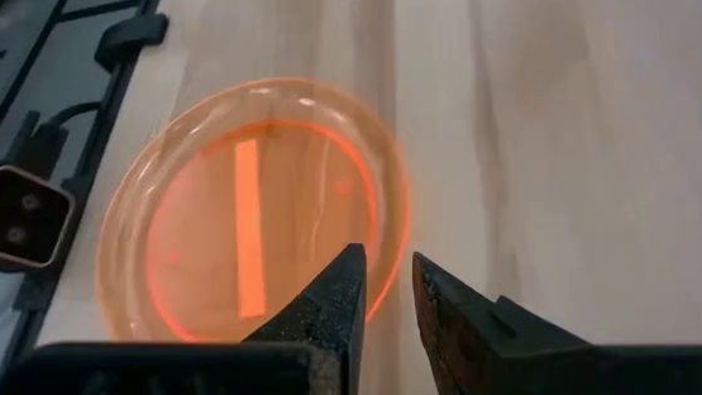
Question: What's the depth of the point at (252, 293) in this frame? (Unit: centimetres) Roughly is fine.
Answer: about 18 cm

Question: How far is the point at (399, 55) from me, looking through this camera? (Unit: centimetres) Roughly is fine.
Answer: about 22 cm

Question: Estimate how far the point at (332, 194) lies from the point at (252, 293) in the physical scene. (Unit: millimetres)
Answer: about 58 mm

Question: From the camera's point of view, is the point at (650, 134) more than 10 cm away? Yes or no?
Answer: yes

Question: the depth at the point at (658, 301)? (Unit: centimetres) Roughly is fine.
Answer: about 15 cm

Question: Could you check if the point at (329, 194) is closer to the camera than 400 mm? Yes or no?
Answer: yes

